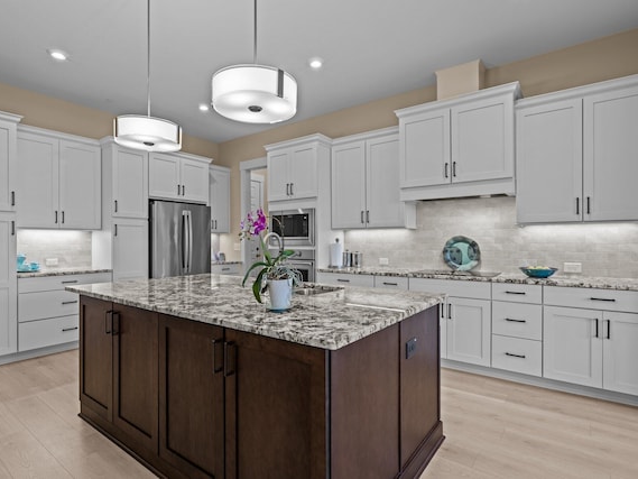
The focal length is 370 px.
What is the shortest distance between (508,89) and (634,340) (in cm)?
227

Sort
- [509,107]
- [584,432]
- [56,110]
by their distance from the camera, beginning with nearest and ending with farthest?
1. [584,432]
2. [509,107]
3. [56,110]

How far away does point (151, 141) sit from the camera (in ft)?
8.09

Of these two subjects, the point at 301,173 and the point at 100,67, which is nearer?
the point at 100,67

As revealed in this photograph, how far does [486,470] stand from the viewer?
6.66 feet

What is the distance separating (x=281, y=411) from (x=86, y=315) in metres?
1.83

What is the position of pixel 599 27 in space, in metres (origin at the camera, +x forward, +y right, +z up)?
(3.17, 2.36, 1.79)

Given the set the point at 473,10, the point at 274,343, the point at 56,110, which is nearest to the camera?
the point at 274,343

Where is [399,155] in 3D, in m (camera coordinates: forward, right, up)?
(4.09, 0.88, 0.92)

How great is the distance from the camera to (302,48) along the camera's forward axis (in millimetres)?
3438

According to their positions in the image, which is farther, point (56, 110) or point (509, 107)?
point (56, 110)

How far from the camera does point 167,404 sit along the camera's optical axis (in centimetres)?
190

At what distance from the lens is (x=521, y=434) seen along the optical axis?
240cm

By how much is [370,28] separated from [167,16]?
64.3 inches

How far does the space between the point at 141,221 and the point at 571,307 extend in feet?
15.9

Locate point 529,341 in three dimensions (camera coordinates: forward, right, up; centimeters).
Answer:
(317, 178, -86)

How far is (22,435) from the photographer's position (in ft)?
7.81

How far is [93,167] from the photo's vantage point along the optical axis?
4615mm

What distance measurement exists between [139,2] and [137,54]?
838mm

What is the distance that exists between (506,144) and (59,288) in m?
4.86

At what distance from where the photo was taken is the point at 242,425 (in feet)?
5.13

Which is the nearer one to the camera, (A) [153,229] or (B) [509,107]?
(B) [509,107]

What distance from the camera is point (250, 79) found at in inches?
67.5
